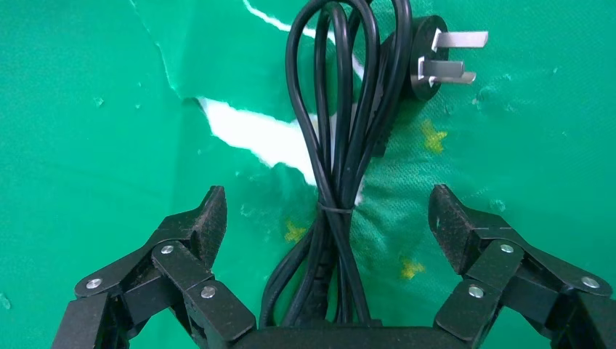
Q1. Work out how far the point at (365,253) is from the camera's viewpoint. (Unit: cm)
A1. 17.7

Q2. Find the distance between the point at (556,193) and the camera. (Unit: cm)
A2. 15.1

Q3. From this vantage point, how far off is the point at (568,42) in cm?
A3. 14.5

Q4. What's the straight distance from the point at (134,273) over to the point at (597,323) in cm?
A4. 13.2

Q5. distance camera the point at (450,222)
(Unit: cm)
A5. 13.2

Q6. Depth estimate for the point at (280,234), please. (Unit: cm)
A6. 18.8

Q7. depth from camera for the point at (134,273)
(Unit: cm)
A7. 10.2

Q8. the depth at the point at (597,323) in cm?
A8. 8.0

